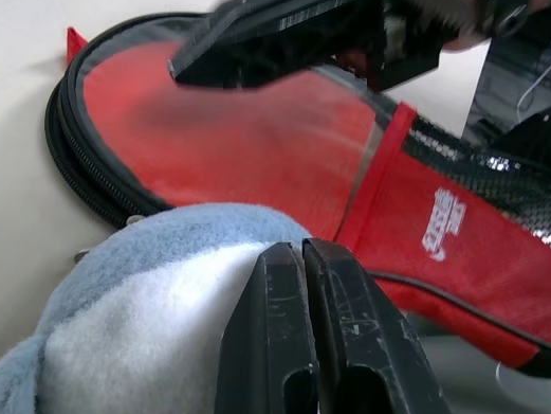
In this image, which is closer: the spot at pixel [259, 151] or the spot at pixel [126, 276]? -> The spot at pixel [126, 276]
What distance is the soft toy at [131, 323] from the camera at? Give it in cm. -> 8.2 centimetres
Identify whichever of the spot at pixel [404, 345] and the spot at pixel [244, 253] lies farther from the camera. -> The spot at pixel [244, 253]
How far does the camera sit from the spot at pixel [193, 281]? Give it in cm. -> 9.0 centimetres
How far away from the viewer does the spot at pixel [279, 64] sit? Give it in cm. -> 14.8 centimetres
